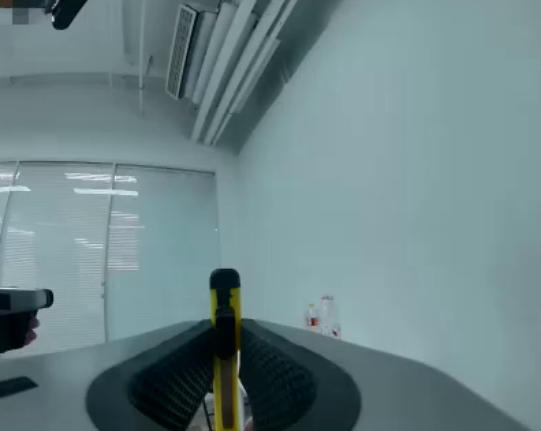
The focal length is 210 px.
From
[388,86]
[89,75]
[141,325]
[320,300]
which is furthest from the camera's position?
[89,75]

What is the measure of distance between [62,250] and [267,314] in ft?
6.465

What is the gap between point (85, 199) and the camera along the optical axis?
4.931 ft

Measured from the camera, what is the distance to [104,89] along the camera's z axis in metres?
1.852

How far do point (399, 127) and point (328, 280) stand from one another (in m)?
0.875

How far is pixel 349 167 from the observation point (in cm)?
111.1

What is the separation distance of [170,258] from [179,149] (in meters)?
1.249

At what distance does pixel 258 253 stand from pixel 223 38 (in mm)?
1839

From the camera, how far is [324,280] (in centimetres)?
120.8

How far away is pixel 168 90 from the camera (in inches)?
66.94

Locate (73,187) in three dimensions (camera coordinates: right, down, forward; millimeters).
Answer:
(-1914, -293, 1460)

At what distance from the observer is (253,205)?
205.6 centimetres

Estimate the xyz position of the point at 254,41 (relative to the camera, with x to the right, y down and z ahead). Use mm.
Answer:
(-68, -1308, 1290)

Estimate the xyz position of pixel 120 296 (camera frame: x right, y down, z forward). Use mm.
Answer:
(-1301, 733, 1452)

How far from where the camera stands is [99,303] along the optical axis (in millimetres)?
1333

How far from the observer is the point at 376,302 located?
915mm

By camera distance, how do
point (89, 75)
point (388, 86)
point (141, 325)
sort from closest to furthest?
point (388, 86)
point (141, 325)
point (89, 75)

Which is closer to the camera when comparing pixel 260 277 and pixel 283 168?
pixel 283 168

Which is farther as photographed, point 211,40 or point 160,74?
point 160,74

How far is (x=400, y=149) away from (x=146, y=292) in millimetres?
2091

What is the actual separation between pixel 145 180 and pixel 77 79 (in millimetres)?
1807

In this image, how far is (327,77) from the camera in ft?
4.027
